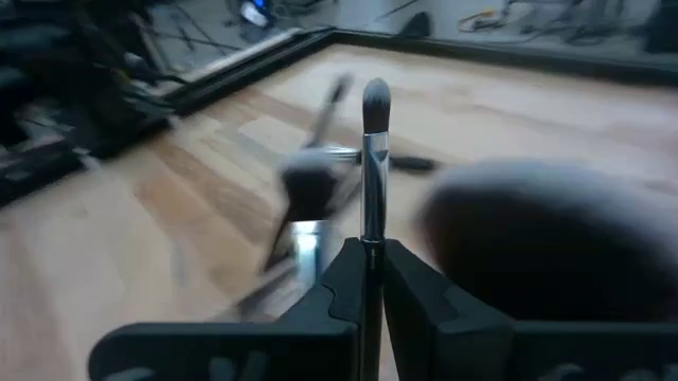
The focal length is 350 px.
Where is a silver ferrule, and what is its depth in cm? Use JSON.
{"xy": [375, 141], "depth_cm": 9.7}
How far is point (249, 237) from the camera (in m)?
0.261
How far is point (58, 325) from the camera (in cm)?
23.0
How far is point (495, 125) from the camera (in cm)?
31.3
